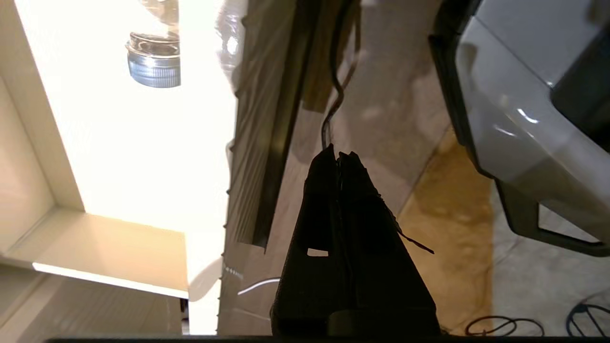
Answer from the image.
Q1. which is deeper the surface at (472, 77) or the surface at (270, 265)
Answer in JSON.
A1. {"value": "surface at (270, 265)"}

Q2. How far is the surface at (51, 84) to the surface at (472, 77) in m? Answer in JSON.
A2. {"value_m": 0.354}

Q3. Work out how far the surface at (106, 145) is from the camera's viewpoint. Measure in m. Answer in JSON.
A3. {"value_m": 0.290}

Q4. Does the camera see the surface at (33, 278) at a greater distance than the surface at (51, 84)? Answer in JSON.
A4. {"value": true}

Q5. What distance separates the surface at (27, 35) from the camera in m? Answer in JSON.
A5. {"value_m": 0.233}

